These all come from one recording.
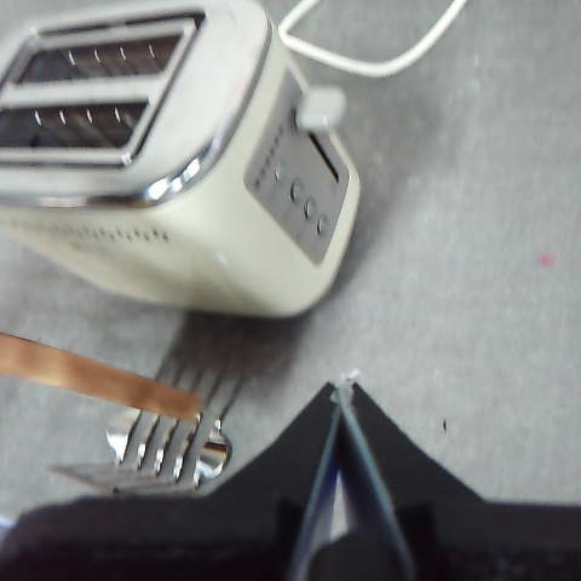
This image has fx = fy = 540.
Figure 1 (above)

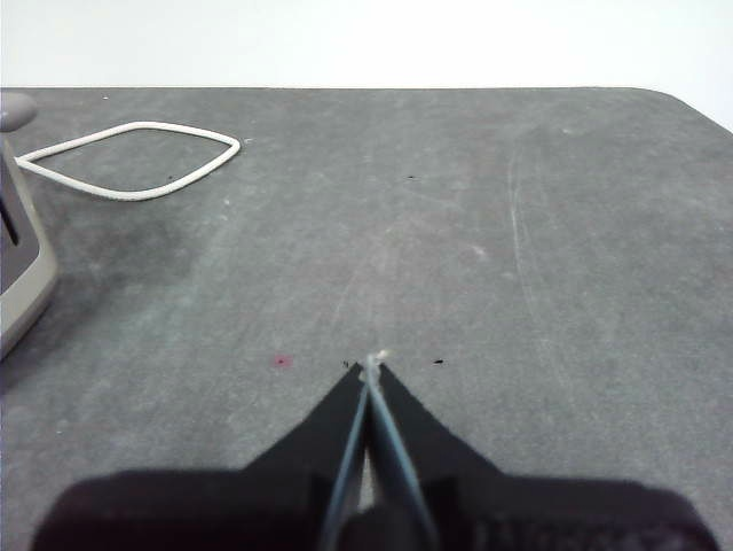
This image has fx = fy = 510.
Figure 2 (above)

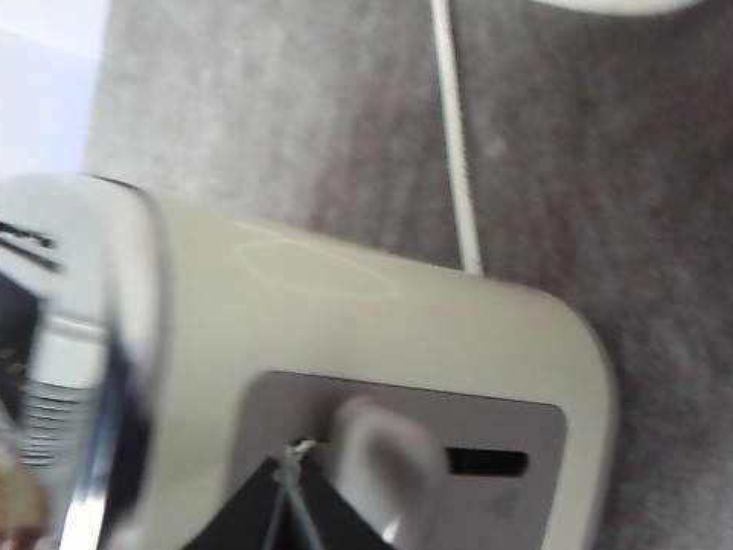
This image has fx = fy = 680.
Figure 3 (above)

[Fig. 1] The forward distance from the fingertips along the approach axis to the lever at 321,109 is 0.224 meters.
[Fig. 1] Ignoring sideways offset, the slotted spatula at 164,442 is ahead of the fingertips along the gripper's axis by 0.238 meters.
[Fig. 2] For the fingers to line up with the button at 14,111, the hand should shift 0.163 meters left.
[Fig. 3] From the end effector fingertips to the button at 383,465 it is 0.018 meters.
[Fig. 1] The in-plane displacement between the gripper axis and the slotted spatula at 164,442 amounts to 0.142 meters left and 0.192 meters down.
